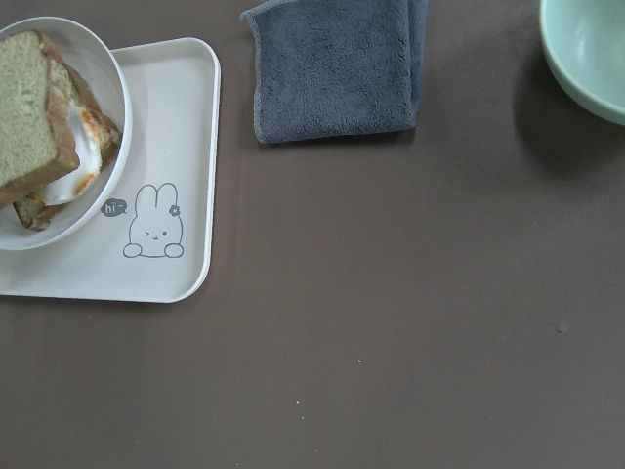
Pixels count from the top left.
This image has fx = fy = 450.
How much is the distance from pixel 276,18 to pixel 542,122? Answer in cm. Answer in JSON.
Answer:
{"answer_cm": 21.3}
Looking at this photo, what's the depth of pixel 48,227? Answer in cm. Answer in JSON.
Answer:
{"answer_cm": 38.7}
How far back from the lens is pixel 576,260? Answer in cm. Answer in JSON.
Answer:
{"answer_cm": 27.9}
